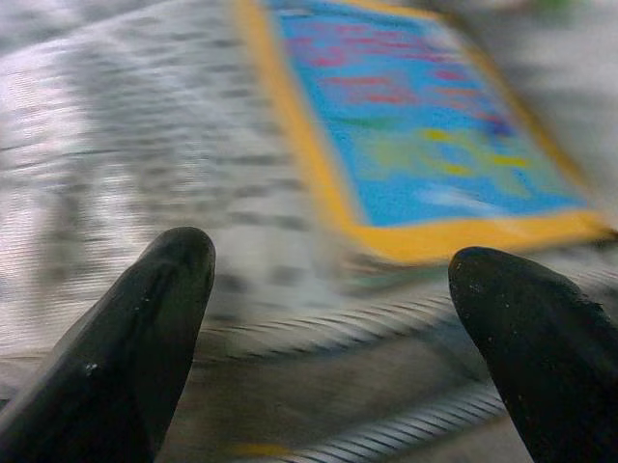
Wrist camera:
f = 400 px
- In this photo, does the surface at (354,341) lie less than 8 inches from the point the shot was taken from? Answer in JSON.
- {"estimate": true}
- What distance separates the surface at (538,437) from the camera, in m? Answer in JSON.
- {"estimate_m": 0.069}
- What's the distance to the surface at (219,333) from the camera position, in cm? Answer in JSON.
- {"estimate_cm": 9.9}
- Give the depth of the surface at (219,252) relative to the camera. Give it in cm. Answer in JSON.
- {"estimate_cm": 11.4}
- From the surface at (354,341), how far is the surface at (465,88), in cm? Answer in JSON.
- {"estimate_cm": 14.6}
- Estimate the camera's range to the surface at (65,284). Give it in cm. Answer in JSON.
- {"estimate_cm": 9.8}
